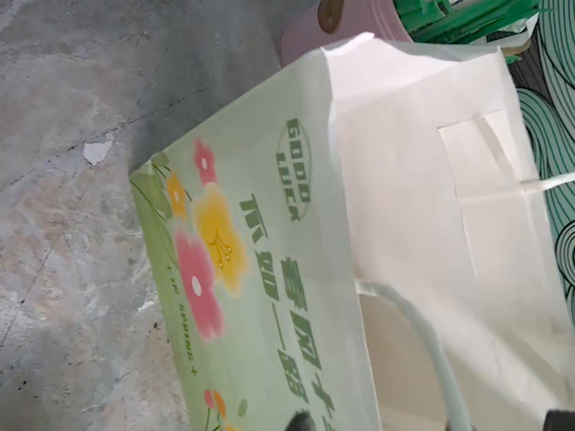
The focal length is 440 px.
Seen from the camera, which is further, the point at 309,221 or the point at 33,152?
the point at 33,152

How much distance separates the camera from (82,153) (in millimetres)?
354

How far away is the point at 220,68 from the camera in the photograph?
41.2cm

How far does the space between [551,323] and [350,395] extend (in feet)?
0.409

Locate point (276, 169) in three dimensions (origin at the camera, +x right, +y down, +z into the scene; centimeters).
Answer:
(-0.2, -1.5, 15.8)

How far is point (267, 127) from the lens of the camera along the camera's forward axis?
158 millimetres

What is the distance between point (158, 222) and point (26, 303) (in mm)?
93

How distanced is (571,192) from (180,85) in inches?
23.34

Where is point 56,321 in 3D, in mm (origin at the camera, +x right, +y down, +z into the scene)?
(-147, 63, 340)

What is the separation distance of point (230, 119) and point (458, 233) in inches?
4.78

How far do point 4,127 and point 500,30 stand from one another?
14.43 inches

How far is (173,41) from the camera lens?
0.392 metres

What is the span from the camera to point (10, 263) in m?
0.330

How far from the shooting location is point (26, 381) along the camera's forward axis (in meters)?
0.330

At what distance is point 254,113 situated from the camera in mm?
165

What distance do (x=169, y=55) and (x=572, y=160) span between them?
596mm

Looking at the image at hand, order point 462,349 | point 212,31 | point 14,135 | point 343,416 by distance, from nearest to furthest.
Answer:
1. point 343,416
2. point 462,349
3. point 14,135
4. point 212,31

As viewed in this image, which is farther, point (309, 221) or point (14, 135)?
point (14, 135)

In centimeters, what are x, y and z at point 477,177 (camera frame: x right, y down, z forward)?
(9.5, -1.7, 20.6)

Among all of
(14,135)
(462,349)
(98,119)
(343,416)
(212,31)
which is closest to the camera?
(343,416)

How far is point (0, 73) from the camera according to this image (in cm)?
33.3

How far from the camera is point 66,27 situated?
0.354 metres

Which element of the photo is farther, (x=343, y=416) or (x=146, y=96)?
(x=146, y=96)
